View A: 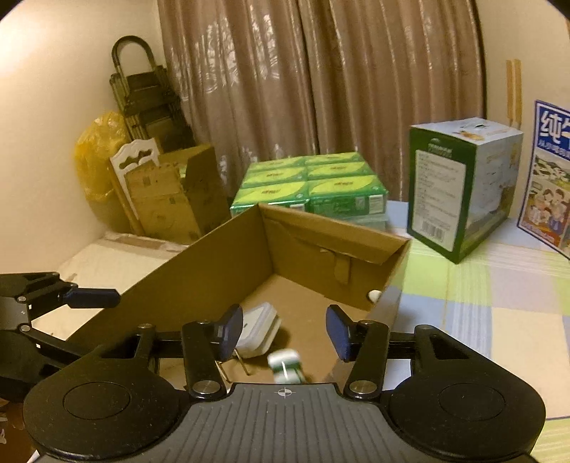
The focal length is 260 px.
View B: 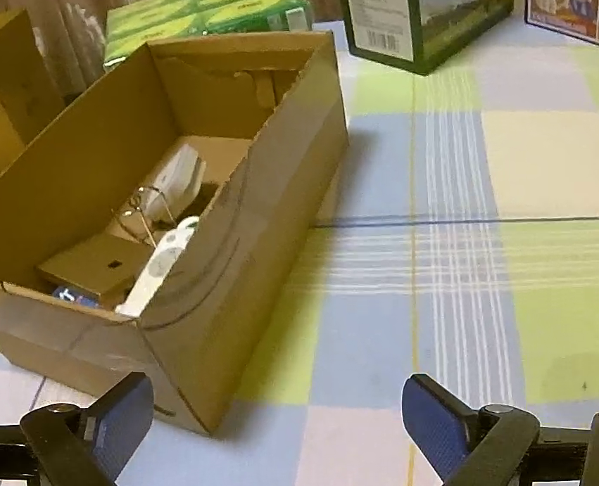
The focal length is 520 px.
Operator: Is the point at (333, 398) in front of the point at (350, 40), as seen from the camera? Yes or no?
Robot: Yes.
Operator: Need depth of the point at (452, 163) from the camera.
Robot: About 49.5 centimetres.
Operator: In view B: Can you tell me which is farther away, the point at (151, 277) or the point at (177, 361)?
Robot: The point at (151, 277).
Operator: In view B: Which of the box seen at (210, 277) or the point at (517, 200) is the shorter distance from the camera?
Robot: The box seen at (210, 277).
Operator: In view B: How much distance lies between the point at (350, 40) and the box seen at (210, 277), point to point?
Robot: About 48.3 centimetres.
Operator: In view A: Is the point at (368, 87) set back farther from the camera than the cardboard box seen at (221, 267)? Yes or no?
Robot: Yes.
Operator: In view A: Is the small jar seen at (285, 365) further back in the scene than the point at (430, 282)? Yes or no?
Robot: No.
